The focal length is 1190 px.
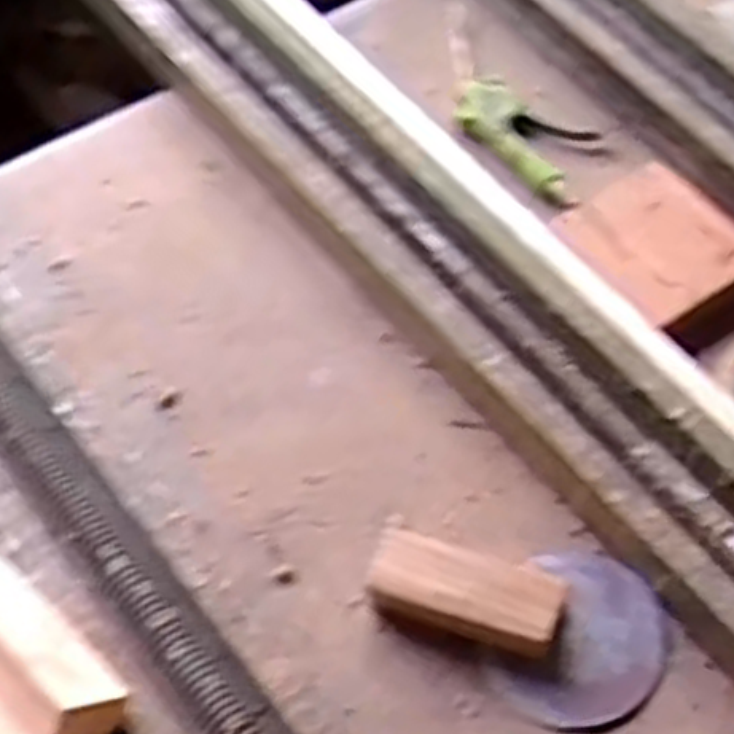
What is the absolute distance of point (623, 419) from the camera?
812 millimetres

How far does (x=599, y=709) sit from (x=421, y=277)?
0.340m

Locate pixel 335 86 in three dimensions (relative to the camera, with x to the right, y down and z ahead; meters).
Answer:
(-0.023, -0.229, 1.028)

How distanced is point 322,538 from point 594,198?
373 mm

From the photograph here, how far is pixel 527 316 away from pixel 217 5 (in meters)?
0.444

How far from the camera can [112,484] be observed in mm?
799

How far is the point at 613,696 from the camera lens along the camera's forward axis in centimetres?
71.9

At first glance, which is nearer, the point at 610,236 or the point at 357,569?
the point at 357,569

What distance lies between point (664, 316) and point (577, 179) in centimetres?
17.3

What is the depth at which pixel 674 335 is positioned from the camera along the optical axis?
2.881ft

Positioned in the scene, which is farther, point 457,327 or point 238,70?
point 238,70

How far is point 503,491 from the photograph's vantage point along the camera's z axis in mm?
830

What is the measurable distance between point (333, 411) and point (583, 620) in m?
0.248

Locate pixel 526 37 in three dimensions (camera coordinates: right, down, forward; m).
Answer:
(0.145, -0.293, 1.098)

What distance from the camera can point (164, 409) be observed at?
88.8 centimetres

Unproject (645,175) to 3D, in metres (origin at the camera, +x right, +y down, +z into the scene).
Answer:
(0.229, -0.155, 0.979)

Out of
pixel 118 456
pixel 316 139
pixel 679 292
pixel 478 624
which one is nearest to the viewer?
pixel 478 624

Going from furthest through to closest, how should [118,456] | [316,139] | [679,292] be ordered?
[316,139] → [679,292] → [118,456]

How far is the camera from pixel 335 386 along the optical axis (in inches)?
35.48

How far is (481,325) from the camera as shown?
33.93 inches

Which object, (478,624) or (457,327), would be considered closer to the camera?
(478,624)

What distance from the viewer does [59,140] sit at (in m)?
1.129

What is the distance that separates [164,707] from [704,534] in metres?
0.358
